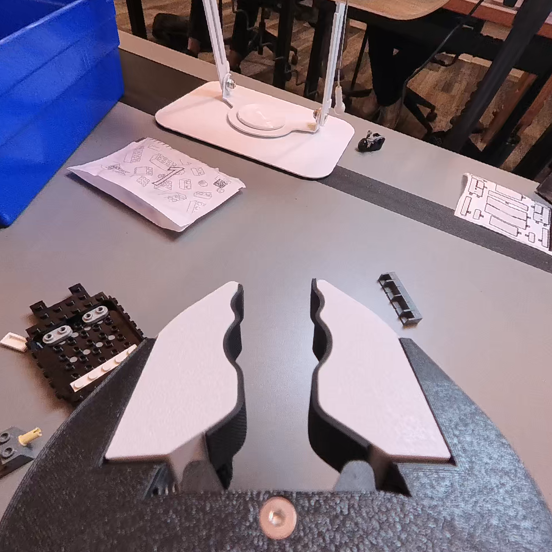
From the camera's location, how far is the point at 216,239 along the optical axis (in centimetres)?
27.1

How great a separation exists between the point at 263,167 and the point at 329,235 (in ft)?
0.402

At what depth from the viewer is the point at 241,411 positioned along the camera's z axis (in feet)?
0.233

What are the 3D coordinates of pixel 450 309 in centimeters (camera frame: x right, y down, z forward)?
(14.6, 2.9, 25.3)

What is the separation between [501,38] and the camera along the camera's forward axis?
122.8 cm

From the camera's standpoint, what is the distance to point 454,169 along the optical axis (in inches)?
16.26

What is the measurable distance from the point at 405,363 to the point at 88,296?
8.13 inches

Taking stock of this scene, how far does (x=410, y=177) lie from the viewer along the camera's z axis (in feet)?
1.256

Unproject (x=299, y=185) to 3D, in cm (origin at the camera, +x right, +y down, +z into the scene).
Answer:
(2.6, -9.6, 34.2)

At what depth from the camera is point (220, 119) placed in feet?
1.326

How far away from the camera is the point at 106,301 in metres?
0.209

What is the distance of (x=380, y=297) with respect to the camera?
251mm

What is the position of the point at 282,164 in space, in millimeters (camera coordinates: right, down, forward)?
(7, -123, 358)

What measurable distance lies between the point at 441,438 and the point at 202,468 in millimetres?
50

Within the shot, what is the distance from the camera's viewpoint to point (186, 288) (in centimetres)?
23.3

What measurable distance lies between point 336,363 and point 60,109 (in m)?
0.343
